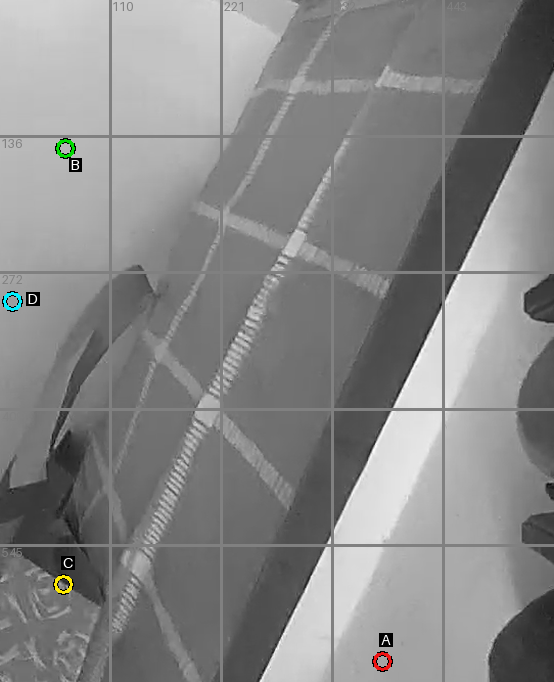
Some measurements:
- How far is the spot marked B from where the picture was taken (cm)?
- I'd say 62.5 centimeters.
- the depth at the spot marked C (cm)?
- I'd say 38.8 centimeters.
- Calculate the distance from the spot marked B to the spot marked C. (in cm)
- They're about 38.4 centimeters apart.
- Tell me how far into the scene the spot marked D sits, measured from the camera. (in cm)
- I'd estimate 63.9 centimeters.
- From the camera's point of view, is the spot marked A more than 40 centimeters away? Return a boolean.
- false
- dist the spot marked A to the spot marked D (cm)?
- They're about 51.9 centimeters apart.
